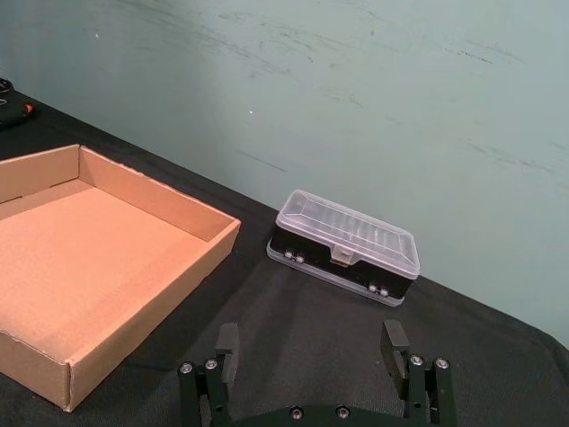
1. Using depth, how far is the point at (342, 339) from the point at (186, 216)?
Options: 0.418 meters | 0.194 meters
0.194 meters
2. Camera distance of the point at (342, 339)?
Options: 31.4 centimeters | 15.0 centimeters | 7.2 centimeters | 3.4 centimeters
31.4 centimeters
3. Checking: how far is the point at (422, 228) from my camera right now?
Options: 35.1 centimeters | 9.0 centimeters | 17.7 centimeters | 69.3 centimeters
69.3 centimeters
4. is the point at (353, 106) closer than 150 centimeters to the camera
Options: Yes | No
Yes
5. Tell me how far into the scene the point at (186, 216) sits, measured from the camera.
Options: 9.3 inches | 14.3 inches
14.3 inches
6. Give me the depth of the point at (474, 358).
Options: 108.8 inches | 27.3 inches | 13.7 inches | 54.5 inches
13.7 inches
